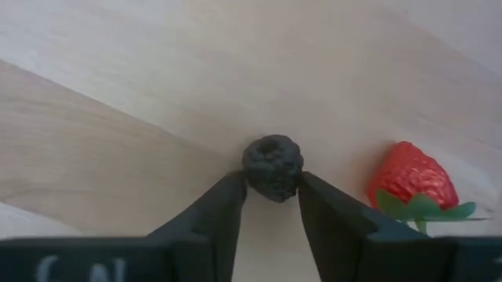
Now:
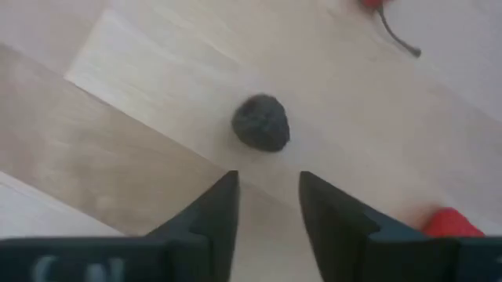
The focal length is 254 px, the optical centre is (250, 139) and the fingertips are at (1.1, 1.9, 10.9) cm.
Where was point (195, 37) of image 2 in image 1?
out of view
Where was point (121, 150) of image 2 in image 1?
out of view
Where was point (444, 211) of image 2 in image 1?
[398, 146]
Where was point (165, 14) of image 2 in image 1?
out of view
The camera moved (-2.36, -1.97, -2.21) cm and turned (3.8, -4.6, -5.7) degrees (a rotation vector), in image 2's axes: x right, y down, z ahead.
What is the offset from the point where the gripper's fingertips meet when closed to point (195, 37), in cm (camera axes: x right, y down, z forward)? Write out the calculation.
In image 1: out of view, so can't triangulate
Depth: about 11.5 cm
Right of the camera = (x - centre x) * depth / focal length = (195 - 250) * 11.5 / 254 = -2.5 cm
Down from the camera = (y - centre y) * depth / focal length = (37 - 139) * 11.5 / 254 = -4.6 cm
From the fingertips = (right, down, depth) - fingertips = (-2.5, -4.6, 11.5) - (1.1, 1.9, 10.9) = (-3.6, -6.5, 0.6) cm
Between the fingers? no
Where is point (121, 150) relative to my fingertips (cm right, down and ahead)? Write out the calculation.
In image 1: out of view, so can't triangulate
Depth: about 11.2 cm
Right of the camera = (x - centre x) * depth / focal length = (121 - 250) * 11.2 / 254 = -5.7 cm
Down from the camera = (y - centre y) * depth / focal length = (150 - 139) * 11.2 / 254 = 0.5 cm
From the fingertips = (right, down, depth) - fingertips = (-5.7, 0.5, 11.2) - (1.1, 1.9, 10.9) = (-6.8, -1.4, 0.3) cm
Between the fingers? no
